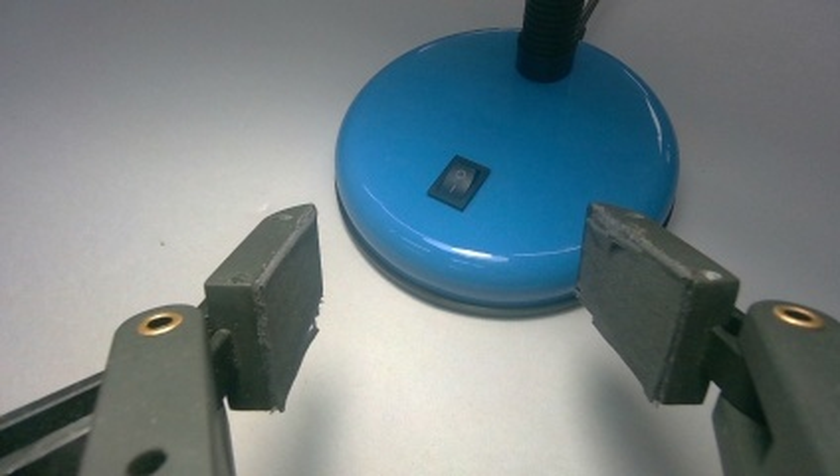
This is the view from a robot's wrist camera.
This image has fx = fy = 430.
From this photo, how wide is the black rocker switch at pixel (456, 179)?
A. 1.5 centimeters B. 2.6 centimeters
A
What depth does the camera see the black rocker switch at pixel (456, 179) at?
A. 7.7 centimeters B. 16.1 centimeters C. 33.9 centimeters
B
